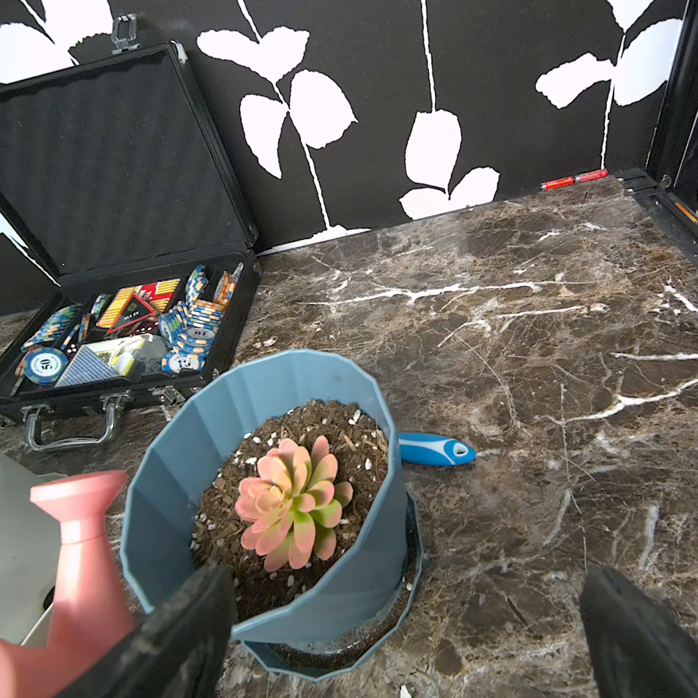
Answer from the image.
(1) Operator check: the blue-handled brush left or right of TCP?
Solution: right
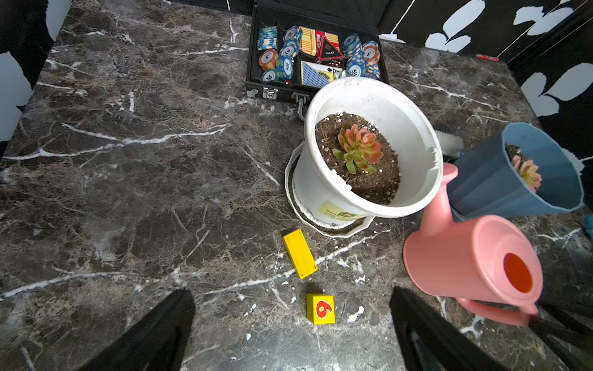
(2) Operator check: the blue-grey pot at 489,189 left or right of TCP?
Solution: right
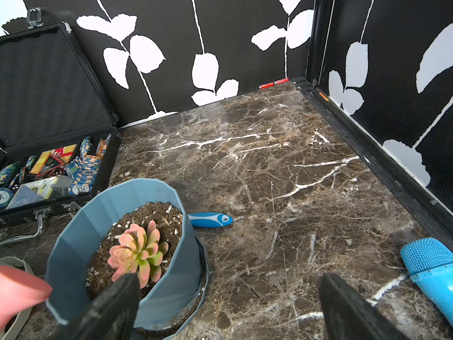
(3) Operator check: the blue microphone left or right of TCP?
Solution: right
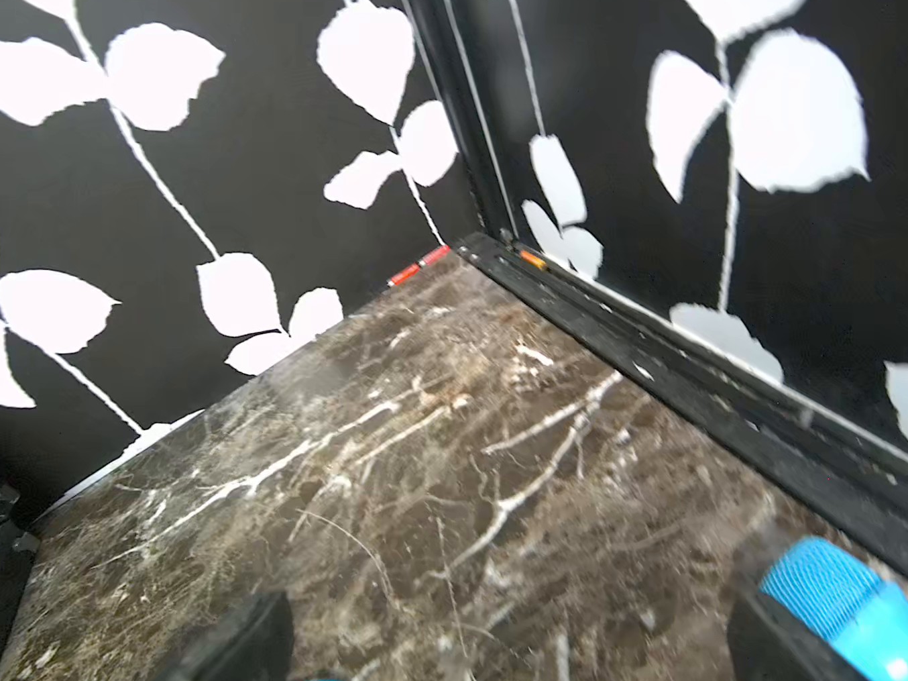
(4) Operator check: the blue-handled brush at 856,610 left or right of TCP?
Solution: right
